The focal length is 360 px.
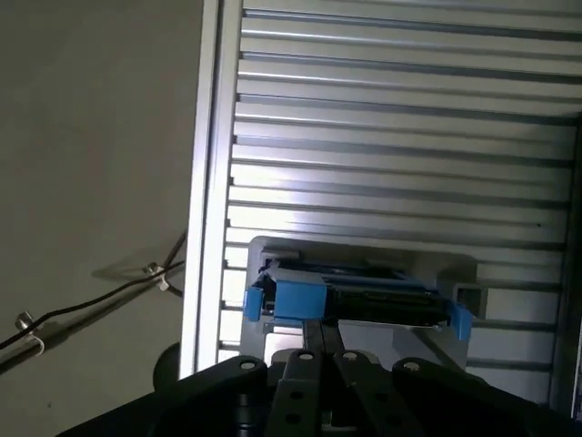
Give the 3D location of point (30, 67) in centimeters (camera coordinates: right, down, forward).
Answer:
(-84.2, -50.4, 115.2)

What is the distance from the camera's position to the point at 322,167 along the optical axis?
0.34m

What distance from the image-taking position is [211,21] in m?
0.34

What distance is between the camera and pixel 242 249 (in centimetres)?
34.3

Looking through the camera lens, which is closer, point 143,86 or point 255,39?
point 255,39

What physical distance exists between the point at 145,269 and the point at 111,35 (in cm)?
75.8

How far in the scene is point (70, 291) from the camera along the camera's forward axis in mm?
1139

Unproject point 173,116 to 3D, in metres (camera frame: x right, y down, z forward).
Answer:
(-0.371, -0.337, 1.135)

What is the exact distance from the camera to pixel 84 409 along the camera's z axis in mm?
1140

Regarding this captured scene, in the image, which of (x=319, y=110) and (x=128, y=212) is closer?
(x=319, y=110)

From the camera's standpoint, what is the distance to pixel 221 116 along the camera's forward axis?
0.34 m

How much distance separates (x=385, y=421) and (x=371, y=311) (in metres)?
0.12

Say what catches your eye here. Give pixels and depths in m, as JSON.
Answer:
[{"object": "disk", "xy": [364, 301], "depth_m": 0.193}]

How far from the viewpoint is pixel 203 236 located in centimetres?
34.3

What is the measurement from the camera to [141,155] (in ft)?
3.73

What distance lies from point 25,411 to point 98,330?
13.96 inches

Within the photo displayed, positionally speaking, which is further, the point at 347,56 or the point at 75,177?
the point at 75,177

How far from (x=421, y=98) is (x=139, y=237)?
1008 millimetres
